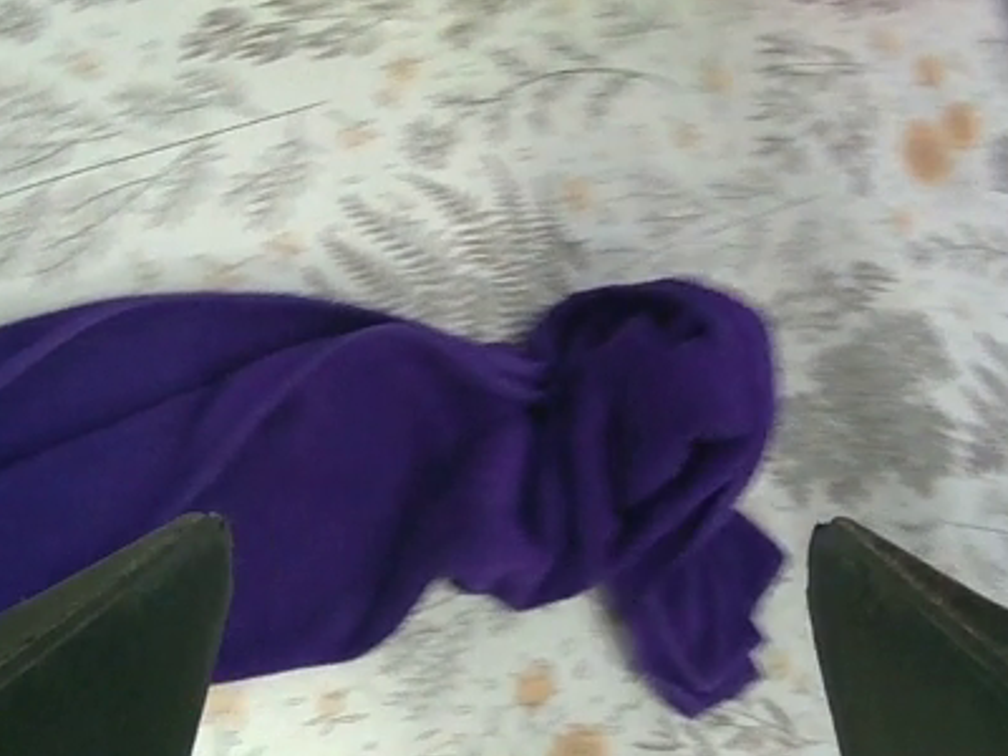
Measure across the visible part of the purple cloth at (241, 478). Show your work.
Real size ≈ 14.4 cm
Edge pixels: (241, 296), (241, 676)
Size in the image = 676 − 296 = 380 px
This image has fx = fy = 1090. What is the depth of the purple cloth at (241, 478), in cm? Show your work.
Distance from the camera = focal length × real size ÷ size in the image = 1090 × 14.4 ÷ 380 = 41.3 cm
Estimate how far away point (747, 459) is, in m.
0.484
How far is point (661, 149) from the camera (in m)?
0.542
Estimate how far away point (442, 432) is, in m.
0.441
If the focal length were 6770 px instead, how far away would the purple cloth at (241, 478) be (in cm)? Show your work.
Distance from the camera = focal length × real size ÷ size in the image = 6770 × 14.4 ÷ 380 = 256.5 cm
